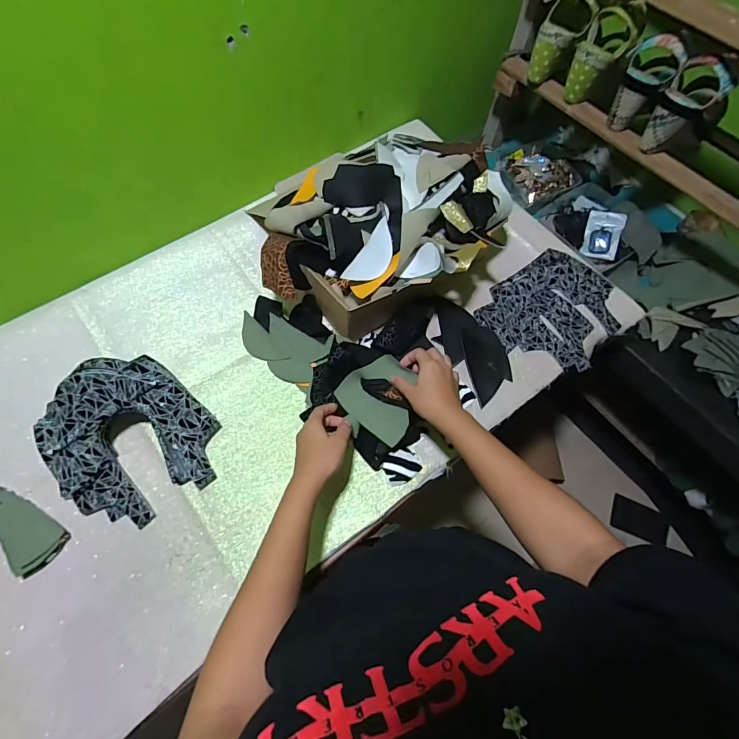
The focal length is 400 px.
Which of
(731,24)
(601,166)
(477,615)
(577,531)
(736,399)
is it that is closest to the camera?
(477,615)

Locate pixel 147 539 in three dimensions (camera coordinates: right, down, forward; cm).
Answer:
(-29.0, 22.0, 53.0)

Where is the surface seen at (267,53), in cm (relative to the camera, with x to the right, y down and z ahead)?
(-14.9, -46.2, 56.7)

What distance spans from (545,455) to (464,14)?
3.863ft

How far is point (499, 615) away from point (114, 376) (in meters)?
0.52

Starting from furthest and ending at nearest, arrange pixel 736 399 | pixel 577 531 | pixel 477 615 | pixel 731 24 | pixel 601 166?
1. pixel 601 166
2. pixel 736 399
3. pixel 731 24
4. pixel 577 531
5. pixel 477 615

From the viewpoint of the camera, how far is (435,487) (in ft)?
3.73

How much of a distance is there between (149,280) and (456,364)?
1.782ft

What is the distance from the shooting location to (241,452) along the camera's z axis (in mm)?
584

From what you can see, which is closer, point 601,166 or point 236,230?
point 236,230

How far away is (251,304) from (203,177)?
0.23m

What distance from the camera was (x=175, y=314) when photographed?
66.4cm

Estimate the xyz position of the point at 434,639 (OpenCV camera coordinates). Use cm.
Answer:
(3.3, 13.8, 21.0)

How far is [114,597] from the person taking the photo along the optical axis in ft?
1.66

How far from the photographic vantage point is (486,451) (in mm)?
454

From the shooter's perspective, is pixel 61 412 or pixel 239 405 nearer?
pixel 61 412

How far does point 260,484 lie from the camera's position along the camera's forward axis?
0.57m

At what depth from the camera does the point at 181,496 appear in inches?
21.84

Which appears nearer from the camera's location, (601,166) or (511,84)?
(511,84)

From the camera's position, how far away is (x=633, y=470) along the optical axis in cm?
129.9

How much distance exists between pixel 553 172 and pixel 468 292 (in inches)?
17.24

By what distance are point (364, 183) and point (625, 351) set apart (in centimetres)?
62.2

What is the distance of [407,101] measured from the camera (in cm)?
83.4
